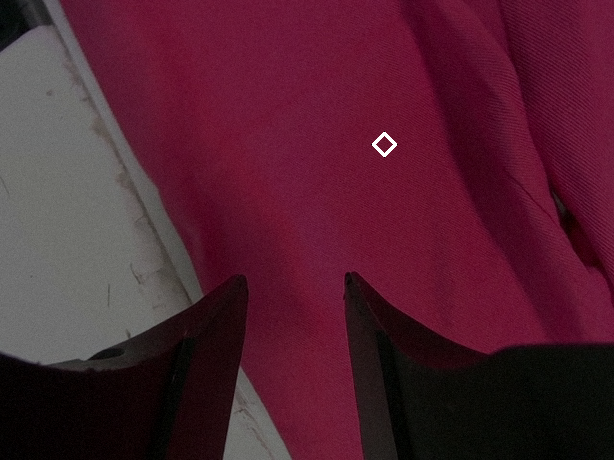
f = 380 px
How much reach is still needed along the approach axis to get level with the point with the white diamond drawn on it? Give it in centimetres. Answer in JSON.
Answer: {"estimate_cm": 10.7}
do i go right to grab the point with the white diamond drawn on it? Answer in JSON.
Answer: {"estimate": true}
